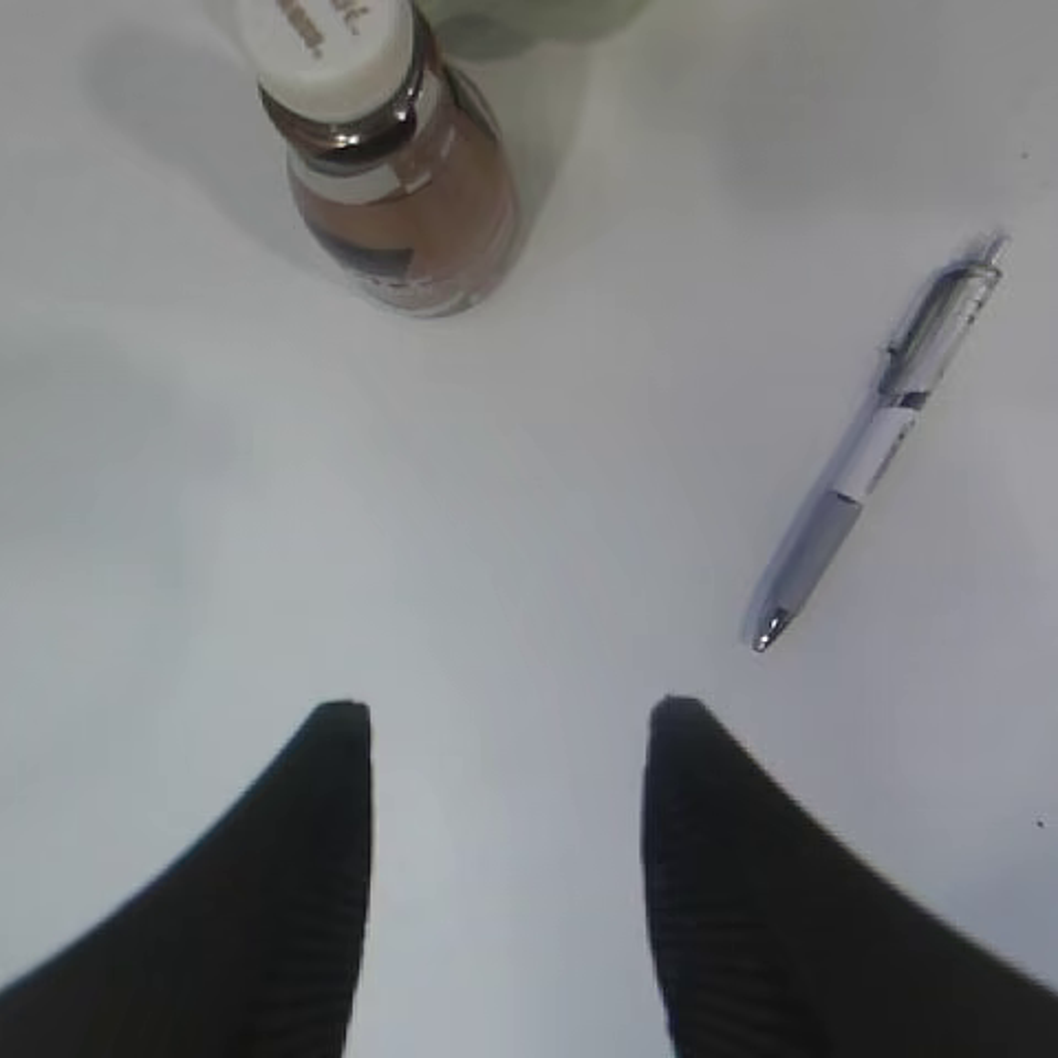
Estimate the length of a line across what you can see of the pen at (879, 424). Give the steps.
True span ≈ 14.1 cm
Opposite edges: (759, 626), (988, 242)
Span in the image = √((988 − 759)² + (626 − 242)²) = 447 px
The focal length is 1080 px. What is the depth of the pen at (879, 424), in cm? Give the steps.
Distance = focal length × true span ÷ span in the image = 1080 × 14.1 ÷ 447 = 34.1 cm
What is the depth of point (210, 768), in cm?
36.8
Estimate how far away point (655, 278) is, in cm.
35.3
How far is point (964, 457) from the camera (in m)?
0.345
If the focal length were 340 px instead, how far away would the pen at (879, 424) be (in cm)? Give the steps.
Distance = focal length × true span ÷ span in the image = 340 × 14.1 ÷ 447 = 10.7 cm
